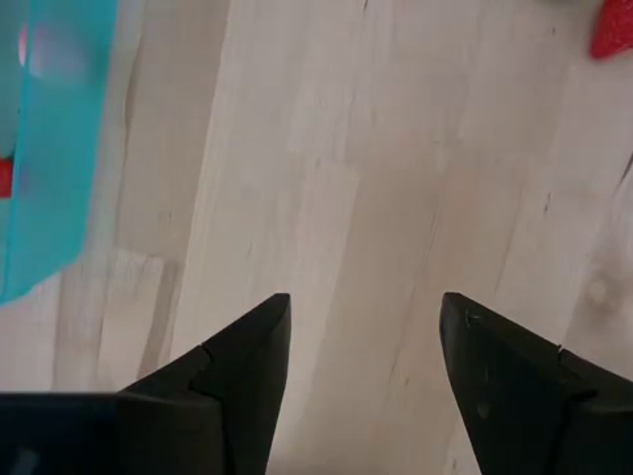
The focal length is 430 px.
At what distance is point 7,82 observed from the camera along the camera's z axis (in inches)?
10.27

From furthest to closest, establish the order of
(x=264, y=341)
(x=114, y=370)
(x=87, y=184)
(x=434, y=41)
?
(x=114, y=370)
(x=87, y=184)
(x=434, y=41)
(x=264, y=341)

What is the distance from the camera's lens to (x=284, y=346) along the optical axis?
93 millimetres

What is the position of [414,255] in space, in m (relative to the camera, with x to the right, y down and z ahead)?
(0.059, 0.011, 0.254)

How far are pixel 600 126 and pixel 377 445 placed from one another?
23.4 centimetres

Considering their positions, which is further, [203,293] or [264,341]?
[203,293]

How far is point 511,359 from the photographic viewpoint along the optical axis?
0.072 metres

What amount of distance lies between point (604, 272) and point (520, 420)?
8.69 inches

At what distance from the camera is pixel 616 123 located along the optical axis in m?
0.231

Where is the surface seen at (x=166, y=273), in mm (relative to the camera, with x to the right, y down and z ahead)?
(-94, 23, 271)

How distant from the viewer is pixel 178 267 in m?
0.269

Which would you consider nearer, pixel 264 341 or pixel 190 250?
pixel 264 341

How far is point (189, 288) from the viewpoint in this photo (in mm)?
271

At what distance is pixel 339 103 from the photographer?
24.5cm

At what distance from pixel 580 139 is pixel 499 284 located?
93mm

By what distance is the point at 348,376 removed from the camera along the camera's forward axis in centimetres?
26.9

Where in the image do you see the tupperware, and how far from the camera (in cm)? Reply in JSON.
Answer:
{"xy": [36, 157], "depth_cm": 21.1}

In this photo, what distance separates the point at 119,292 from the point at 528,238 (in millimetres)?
254
